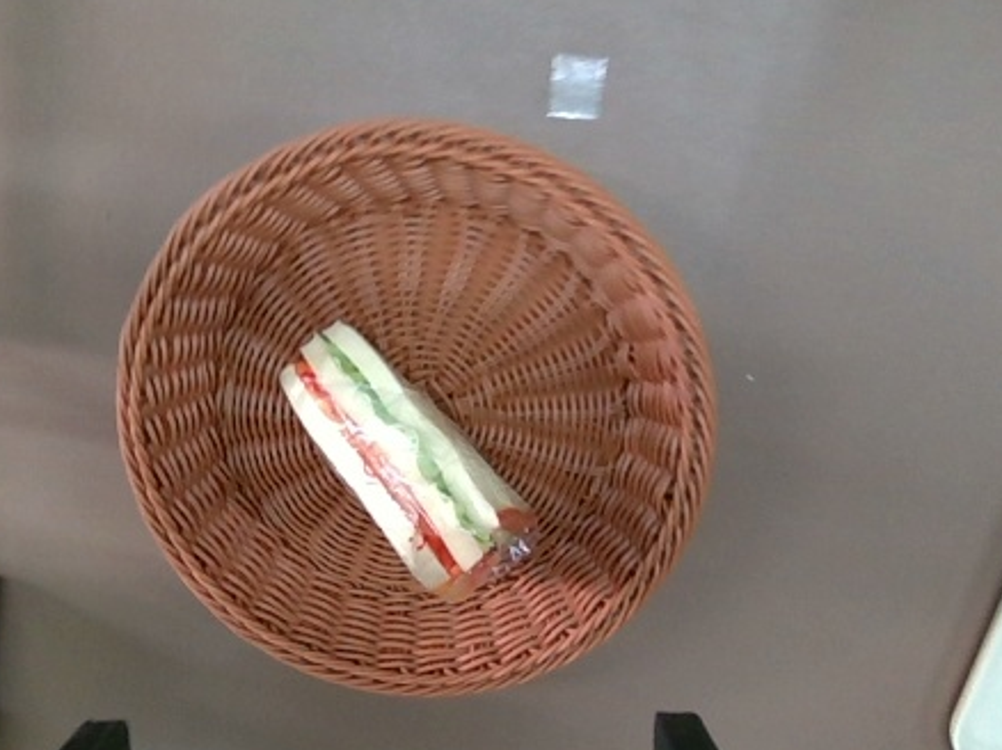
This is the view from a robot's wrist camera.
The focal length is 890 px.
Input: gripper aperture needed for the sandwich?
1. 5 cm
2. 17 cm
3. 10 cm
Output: 1
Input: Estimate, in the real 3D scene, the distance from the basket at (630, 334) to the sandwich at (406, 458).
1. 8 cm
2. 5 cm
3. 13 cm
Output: 3
